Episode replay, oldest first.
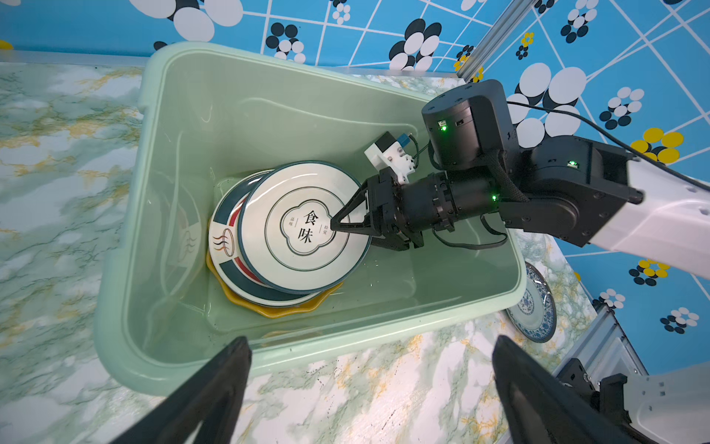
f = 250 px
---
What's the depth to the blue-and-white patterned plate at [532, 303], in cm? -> about 53.7 centimetres
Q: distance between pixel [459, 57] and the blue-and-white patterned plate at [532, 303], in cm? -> about 68.2 centimetres
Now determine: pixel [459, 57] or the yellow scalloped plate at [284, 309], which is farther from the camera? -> pixel [459, 57]
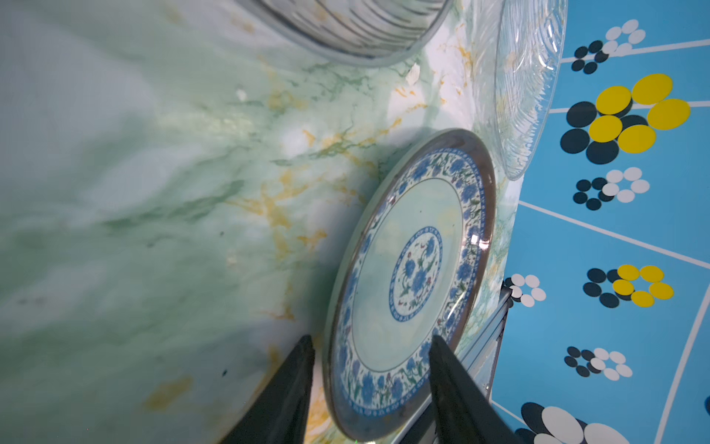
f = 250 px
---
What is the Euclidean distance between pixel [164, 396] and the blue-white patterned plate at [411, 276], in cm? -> about 10.7 centimetres
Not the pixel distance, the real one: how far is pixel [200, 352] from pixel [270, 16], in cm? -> about 8.5 centimetres
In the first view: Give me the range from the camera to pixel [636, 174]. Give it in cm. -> about 18.2 centimetres
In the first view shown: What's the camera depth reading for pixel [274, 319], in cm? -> about 33.2 centimetres
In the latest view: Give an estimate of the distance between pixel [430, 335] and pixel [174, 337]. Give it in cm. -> about 15.3 centimetres
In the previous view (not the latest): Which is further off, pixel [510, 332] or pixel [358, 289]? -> pixel [510, 332]
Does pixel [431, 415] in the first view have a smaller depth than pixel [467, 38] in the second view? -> no
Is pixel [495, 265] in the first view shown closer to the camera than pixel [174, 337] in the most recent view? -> no
